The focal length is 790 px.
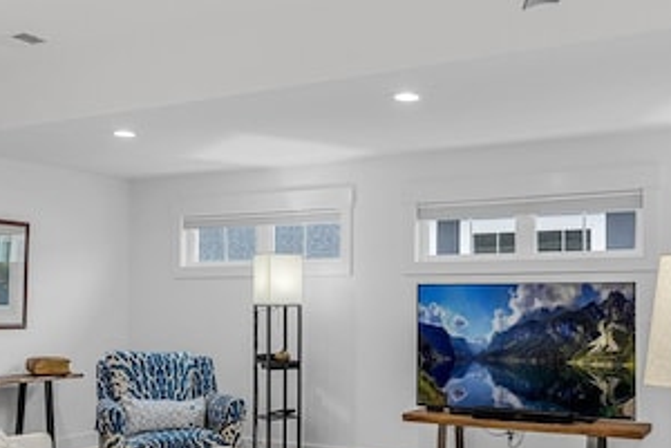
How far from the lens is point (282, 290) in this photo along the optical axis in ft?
18.7

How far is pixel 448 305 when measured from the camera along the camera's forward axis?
5.17 metres

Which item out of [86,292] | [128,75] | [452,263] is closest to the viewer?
[128,75]

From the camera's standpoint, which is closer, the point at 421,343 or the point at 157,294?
the point at 421,343

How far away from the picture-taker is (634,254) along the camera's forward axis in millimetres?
4846

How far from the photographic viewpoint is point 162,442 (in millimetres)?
4888

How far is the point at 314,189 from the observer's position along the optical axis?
20.3 ft

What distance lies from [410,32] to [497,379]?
7.64 ft

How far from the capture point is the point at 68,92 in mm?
4850

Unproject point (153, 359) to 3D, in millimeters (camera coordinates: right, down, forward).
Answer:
(-1297, 984, 5753)

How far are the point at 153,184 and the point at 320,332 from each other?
2131mm

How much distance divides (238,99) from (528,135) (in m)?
1.85

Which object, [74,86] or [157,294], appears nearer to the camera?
[74,86]

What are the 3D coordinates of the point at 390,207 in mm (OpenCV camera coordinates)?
(411, -114, 5779)

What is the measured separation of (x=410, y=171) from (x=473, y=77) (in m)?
1.98

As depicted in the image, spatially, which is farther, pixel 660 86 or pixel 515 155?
pixel 515 155

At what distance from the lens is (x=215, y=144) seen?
216 inches

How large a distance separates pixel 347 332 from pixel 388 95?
7.67ft

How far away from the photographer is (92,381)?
6700mm

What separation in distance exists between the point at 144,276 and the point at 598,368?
4124mm

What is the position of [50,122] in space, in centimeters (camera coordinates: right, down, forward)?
(-167, -58, 496)

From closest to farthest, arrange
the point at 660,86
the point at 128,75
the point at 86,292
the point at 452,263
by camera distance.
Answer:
the point at 660,86 → the point at 128,75 → the point at 452,263 → the point at 86,292

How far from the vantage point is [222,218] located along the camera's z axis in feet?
22.0
